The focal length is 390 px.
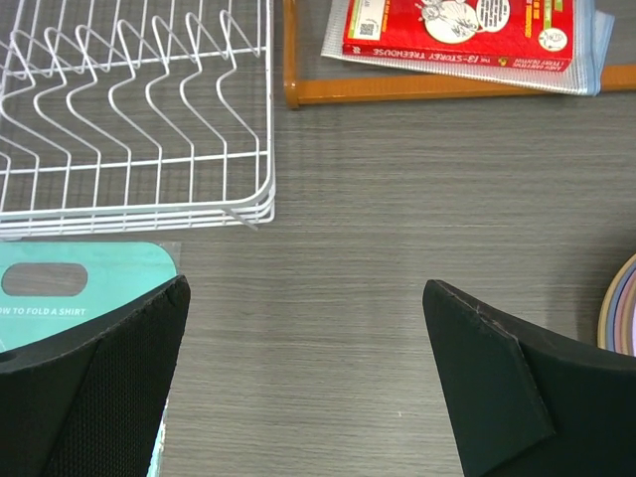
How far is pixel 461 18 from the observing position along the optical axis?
0.34m

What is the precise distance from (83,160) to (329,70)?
25.5cm

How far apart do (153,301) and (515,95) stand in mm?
371

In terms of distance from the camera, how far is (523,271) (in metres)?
0.32

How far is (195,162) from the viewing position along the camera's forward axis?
1.214 feet

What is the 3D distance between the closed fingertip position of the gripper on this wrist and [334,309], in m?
0.18

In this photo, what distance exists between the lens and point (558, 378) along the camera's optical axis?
0.07 metres

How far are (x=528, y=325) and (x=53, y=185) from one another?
422 mm

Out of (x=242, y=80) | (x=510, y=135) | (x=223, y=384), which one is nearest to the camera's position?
(x=223, y=384)

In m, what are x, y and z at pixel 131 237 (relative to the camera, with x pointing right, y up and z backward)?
(-0.172, 0.003, -0.356)

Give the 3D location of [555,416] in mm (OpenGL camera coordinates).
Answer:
(44, -33, -72)

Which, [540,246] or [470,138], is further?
[470,138]

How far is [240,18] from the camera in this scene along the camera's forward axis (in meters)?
0.40

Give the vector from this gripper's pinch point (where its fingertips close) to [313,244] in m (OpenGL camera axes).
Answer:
(-0.001, 0.014, -0.194)

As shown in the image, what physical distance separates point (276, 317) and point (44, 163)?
10.94 inches

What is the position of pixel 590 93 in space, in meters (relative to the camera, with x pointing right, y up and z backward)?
(0.229, 0.124, -0.325)

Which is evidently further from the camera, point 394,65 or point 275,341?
point 394,65

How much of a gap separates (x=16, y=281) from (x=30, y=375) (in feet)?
1.21

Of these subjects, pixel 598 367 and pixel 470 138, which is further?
pixel 470 138

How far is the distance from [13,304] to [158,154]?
188 mm

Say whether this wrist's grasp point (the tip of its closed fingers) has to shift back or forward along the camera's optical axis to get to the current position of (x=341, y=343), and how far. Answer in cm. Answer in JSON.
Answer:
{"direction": "forward", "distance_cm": 17.2}

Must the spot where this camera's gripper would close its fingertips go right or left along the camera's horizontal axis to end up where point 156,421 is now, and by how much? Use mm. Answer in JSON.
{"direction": "left", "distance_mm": 46}

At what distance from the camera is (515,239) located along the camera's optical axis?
33.0 centimetres

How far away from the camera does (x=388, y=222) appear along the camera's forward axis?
34.3 cm

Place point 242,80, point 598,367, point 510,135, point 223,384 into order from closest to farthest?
point 598,367 < point 223,384 < point 510,135 < point 242,80

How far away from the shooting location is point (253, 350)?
1.066 feet

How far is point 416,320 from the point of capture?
1.053 ft
